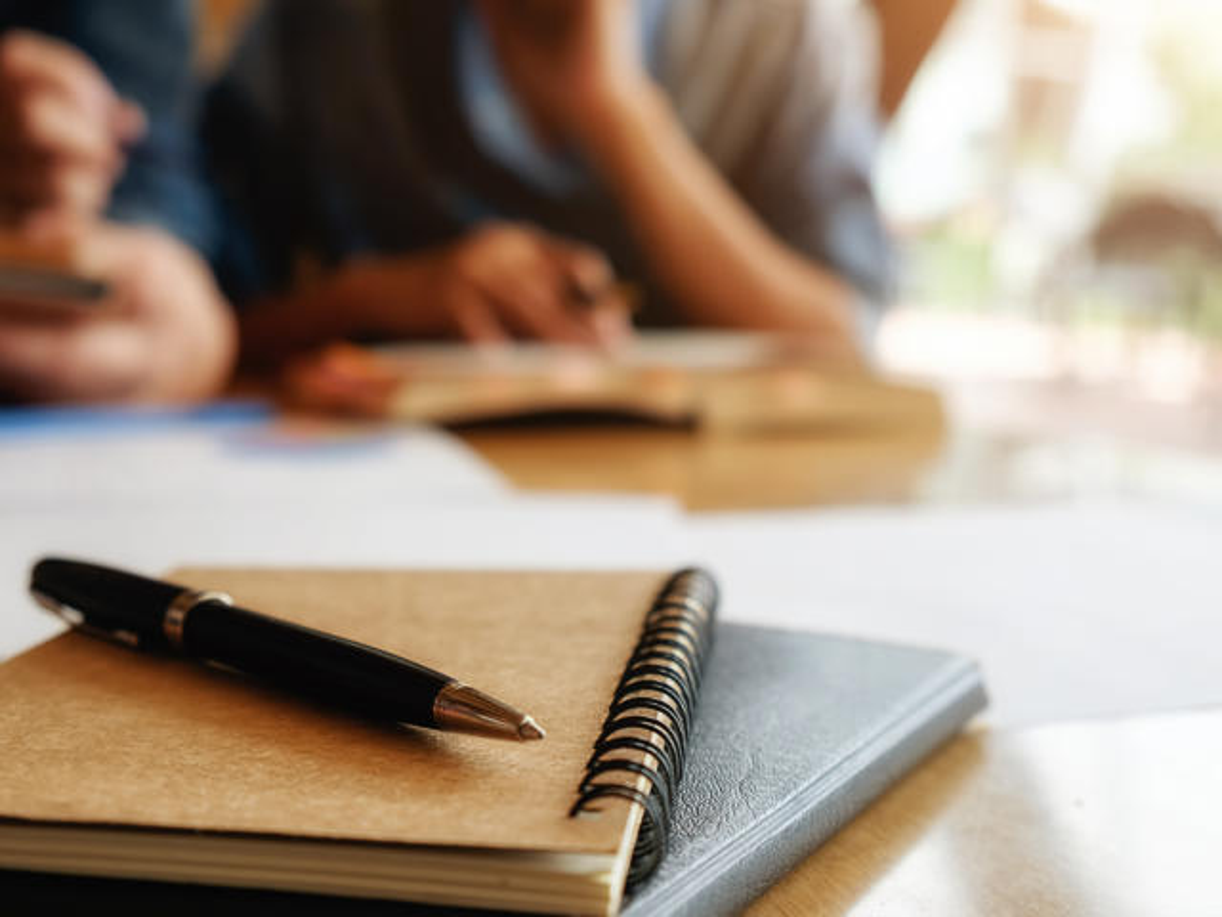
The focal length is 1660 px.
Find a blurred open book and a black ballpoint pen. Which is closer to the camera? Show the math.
Blurred open book: pixel (619, 383), depth ≈ 105.3 cm
Black ballpoint pen: pixel (268, 650), depth ≈ 39.6 cm
Comparison: 39.6 < 105.3
Closer to the camera: black ballpoint pen
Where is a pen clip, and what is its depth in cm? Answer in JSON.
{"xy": [81, 619], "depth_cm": 45.5}
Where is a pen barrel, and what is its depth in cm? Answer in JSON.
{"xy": [314, 663], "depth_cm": 38.7}
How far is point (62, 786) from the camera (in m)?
0.350
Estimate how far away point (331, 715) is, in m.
0.384
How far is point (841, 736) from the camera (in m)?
0.416
